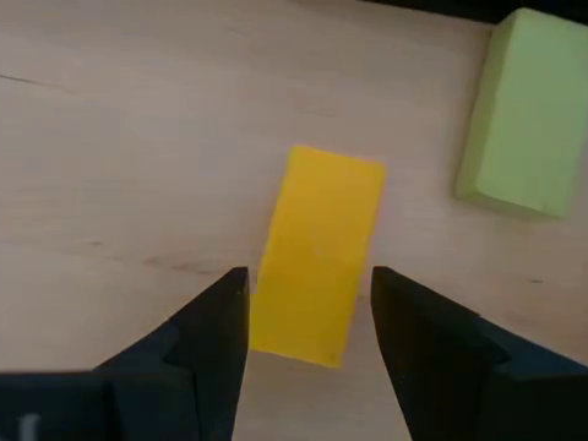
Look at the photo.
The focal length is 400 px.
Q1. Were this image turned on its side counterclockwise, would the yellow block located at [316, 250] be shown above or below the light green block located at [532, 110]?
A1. Below.

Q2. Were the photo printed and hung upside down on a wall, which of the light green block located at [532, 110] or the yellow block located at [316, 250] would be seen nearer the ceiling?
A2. The yellow block.

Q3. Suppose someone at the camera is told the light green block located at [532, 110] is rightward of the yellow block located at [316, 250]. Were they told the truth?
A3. Yes.

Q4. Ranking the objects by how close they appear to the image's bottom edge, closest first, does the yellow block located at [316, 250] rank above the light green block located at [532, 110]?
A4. Yes.

